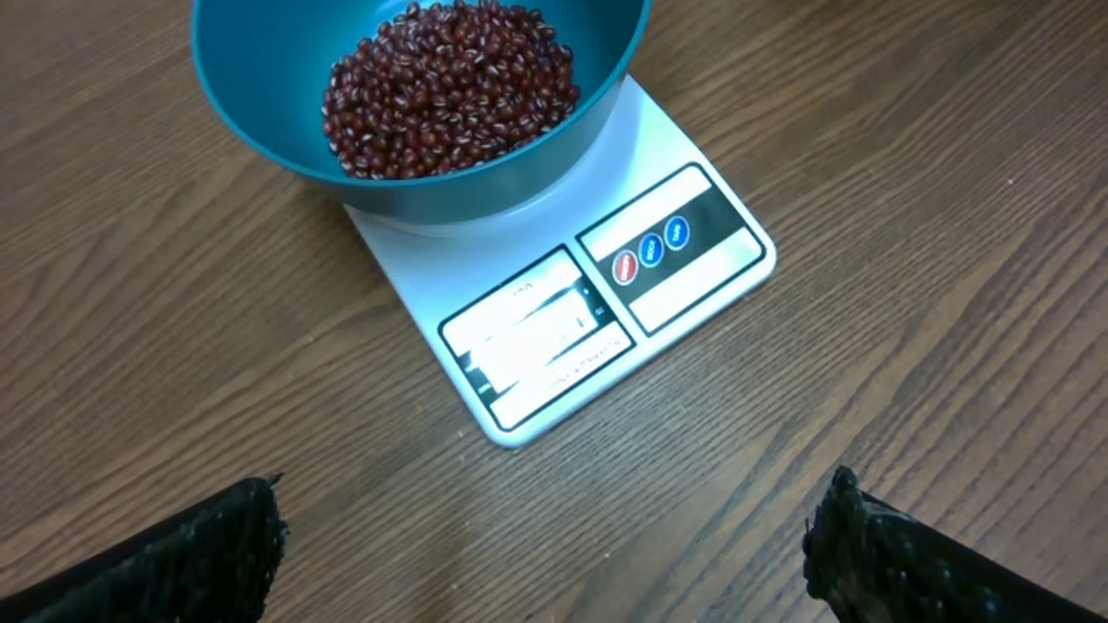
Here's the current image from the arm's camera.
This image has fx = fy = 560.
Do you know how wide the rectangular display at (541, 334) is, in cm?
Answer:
Around 6.7 centimetres across.
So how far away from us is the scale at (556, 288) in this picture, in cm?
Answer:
24.9 centimetres, roughly.
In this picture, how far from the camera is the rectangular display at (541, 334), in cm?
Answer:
It's 24.4 centimetres away.
